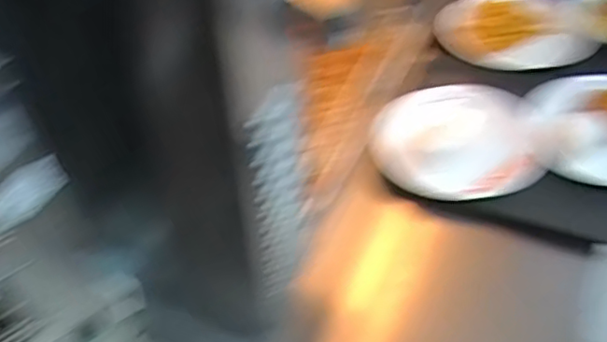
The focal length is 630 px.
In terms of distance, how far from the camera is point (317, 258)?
93.8 cm

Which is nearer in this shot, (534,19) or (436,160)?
(436,160)

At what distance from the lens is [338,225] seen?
92.0 centimetres

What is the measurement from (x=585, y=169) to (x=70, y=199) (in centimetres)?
66.8

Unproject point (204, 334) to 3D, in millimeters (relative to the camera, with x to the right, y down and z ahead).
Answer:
(-120, 198, 761)

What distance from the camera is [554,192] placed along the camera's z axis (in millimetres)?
851

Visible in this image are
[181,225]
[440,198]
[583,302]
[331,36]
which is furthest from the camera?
[583,302]

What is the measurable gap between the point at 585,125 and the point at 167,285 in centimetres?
61.1

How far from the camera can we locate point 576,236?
821 millimetres

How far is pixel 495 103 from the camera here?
3.084 ft

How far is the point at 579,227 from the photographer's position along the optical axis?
82.5 centimetres

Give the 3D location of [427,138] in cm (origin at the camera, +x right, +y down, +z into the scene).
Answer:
(18.1, -4.7, 91.4)

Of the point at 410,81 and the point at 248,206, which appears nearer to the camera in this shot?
the point at 248,206

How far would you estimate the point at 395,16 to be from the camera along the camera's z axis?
1021mm

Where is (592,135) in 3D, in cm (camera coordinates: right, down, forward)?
(40.6, -4.9, 87.9)

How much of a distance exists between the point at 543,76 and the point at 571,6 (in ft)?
0.616

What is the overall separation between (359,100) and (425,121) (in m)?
0.103

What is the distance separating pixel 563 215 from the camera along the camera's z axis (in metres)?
0.833

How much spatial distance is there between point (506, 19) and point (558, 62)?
0.171 metres

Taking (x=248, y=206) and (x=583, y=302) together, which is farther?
(x=583, y=302)

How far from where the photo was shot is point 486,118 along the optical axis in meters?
0.925

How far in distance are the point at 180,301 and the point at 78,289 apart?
4.62 inches

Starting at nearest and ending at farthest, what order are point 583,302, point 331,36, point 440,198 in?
1. point 331,36
2. point 440,198
3. point 583,302
